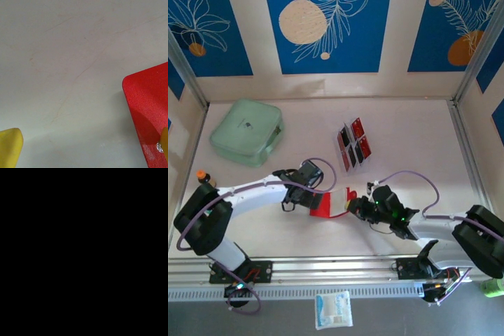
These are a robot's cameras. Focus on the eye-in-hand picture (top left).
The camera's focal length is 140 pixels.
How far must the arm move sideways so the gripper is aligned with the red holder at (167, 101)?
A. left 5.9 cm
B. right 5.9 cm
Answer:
B
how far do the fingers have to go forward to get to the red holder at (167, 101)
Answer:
2.0 cm.
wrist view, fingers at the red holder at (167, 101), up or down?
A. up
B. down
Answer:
A
